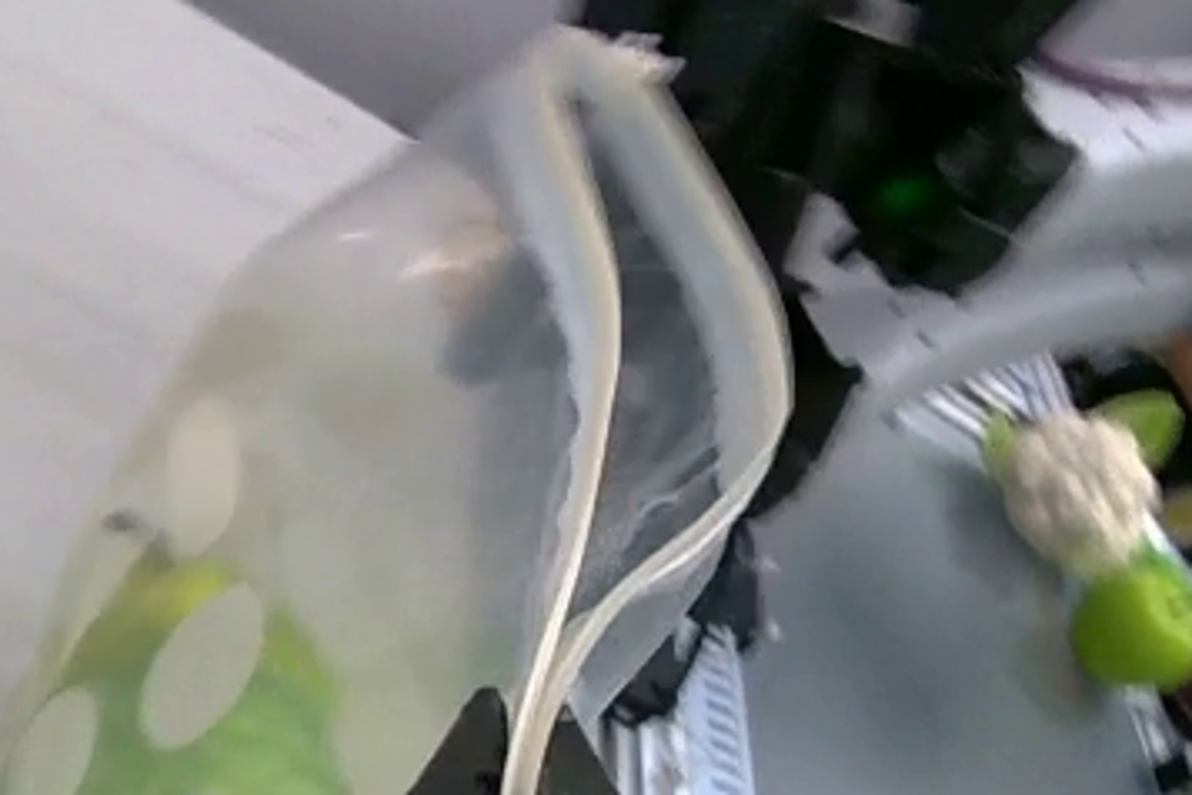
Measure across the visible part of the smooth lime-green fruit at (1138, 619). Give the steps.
True size ≈ 8.2 cm
Opposite edges: (1138, 562), (1138, 686)
Size in the image = 686 − 562 = 124 px
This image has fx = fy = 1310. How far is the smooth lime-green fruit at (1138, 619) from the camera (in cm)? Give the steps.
Depth = focal length × true size / size in the image = 1310 × 8.2 / 124 = 86.6 cm
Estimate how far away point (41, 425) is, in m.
0.479
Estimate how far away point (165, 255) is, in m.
0.573
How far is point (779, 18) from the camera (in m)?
0.287
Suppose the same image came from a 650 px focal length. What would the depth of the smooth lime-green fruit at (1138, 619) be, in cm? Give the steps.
Depth = focal length × true size / size in the image = 650 × 8.2 / 124 = 43.0 cm
